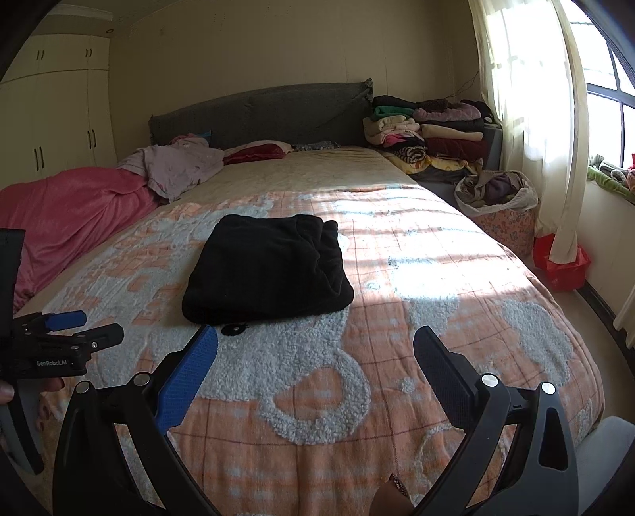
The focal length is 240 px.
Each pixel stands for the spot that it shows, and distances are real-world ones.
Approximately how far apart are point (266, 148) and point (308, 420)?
1.652 meters

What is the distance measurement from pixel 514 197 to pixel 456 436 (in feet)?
4.639

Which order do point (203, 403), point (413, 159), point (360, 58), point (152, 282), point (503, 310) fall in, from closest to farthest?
point (203, 403)
point (503, 310)
point (152, 282)
point (413, 159)
point (360, 58)

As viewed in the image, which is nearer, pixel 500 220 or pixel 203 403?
pixel 203 403

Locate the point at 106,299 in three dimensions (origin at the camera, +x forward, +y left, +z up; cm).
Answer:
(31.5, 37.5, -7.0)

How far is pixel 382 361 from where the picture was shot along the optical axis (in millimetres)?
213

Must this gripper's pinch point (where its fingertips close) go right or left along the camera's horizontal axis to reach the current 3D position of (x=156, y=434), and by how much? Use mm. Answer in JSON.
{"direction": "left", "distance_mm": 43}

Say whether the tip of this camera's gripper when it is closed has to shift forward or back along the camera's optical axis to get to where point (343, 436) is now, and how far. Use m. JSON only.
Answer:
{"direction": "forward", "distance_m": 0.028}

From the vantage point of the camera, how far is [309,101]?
5.755 feet

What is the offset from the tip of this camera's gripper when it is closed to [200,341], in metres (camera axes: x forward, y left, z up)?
(-0.037, 0.050, 0.002)

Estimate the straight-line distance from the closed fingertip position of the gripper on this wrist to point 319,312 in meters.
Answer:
0.145

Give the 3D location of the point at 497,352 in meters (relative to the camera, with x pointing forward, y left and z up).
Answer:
(0.196, -0.198, -0.100)

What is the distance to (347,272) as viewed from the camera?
34.9cm

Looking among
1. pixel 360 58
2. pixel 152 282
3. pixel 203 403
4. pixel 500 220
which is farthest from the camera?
pixel 360 58

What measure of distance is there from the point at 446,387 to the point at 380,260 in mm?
308

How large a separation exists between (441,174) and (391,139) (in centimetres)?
42.3

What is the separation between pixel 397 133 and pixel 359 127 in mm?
512

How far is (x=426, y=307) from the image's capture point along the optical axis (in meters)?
0.267

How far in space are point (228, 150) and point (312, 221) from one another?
178.5 centimetres

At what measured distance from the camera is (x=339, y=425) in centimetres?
16.5

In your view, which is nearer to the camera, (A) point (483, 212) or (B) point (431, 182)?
(A) point (483, 212)

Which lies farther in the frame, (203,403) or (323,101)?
(323,101)

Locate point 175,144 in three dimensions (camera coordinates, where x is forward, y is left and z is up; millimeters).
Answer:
(1392, 999, 827)

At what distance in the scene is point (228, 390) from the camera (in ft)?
0.635

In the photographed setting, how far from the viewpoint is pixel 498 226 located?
1088mm

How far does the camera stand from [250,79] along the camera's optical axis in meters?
1.774

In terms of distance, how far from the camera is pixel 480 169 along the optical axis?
1.388 m
